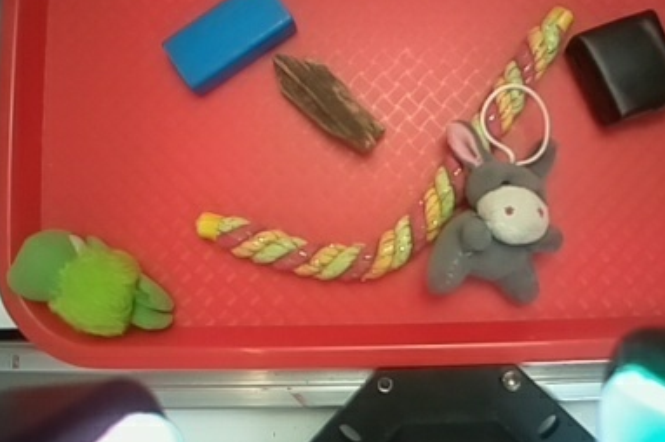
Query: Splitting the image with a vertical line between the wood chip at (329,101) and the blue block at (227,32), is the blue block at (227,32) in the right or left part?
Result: left
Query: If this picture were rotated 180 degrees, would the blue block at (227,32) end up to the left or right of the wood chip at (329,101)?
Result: right
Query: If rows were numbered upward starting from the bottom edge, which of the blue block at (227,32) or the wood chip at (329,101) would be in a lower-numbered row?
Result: the wood chip
